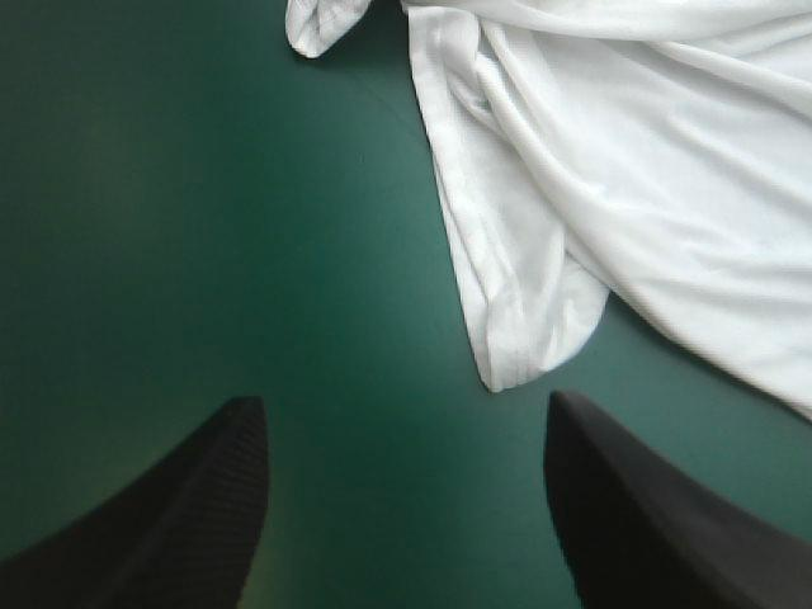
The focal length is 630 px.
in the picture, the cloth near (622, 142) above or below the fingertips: above
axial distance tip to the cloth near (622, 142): 11 inches
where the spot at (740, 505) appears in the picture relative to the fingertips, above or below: below
